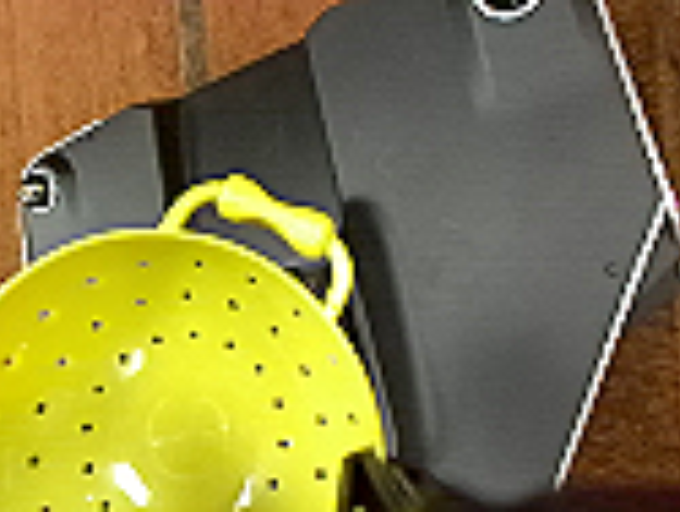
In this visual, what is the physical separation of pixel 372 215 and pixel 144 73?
633mm

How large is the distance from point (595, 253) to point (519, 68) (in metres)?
0.16

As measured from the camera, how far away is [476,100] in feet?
1.36

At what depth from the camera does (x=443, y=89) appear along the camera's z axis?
1.384 ft

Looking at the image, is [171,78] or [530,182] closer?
[530,182]

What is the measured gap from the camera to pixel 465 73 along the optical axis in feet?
1.36

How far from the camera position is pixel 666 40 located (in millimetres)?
608

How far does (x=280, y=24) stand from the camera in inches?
30.30

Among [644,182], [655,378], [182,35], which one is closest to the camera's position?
[644,182]

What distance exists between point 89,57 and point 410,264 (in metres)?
0.80

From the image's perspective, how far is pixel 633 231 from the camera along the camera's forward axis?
1.235 ft

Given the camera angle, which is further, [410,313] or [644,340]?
[644,340]

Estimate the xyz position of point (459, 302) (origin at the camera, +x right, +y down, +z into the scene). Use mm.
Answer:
(98, 38, 414)

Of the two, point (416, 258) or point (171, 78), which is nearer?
point (416, 258)

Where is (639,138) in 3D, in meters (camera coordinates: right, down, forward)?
(0.218, -0.086, 0.377)

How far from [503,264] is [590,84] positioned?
0.493 ft

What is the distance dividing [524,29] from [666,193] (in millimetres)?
163

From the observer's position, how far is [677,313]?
613mm

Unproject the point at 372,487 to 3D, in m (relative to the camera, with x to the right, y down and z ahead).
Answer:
(0.006, 0.046, 0.099)

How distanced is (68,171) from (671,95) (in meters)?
0.73

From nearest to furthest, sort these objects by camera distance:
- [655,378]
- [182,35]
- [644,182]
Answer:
[644,182]
[655,378]
[182,35]

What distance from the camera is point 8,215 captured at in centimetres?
97.5

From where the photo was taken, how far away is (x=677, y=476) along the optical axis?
0.62 m
